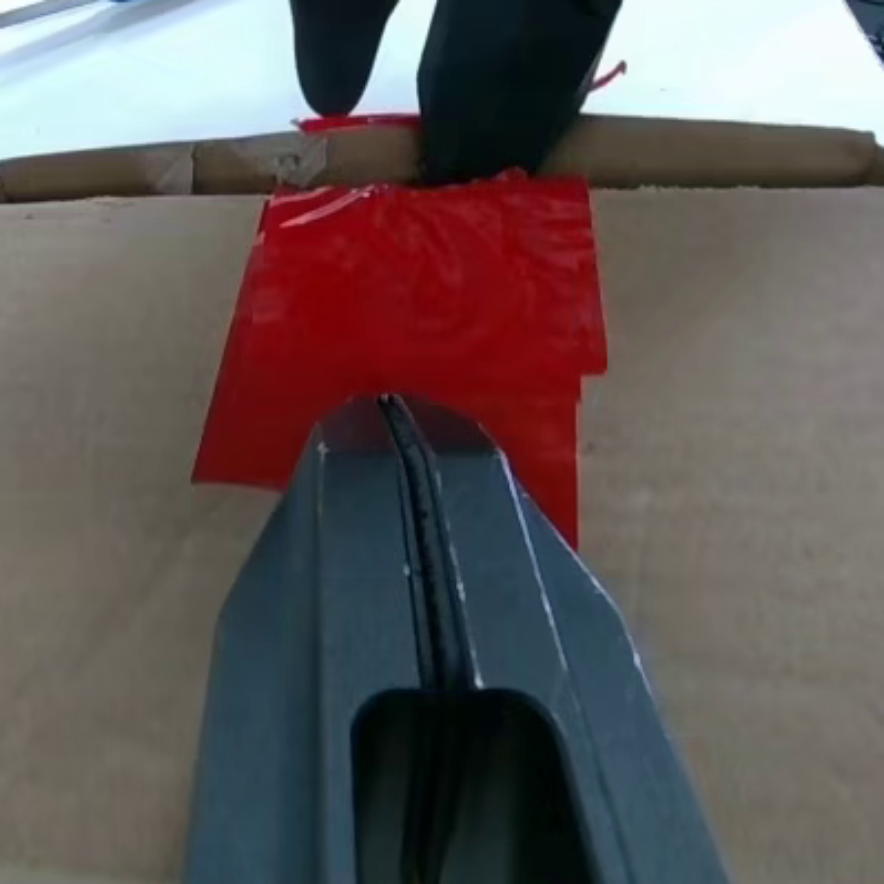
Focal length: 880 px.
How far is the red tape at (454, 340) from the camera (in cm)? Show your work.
Physical size ≈ 5.0 cm
Edges: (236, 304), (605, 366)
Size in the image = √((605 − 236)² + (366 − 304)²) = 374 px
Distance from the camera = focal length × physical size / size in the image = 880 × 5.0 / 374 = 11.8 cm
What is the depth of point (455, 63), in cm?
11.4
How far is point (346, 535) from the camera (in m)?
0.066
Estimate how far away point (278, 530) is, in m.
0.074
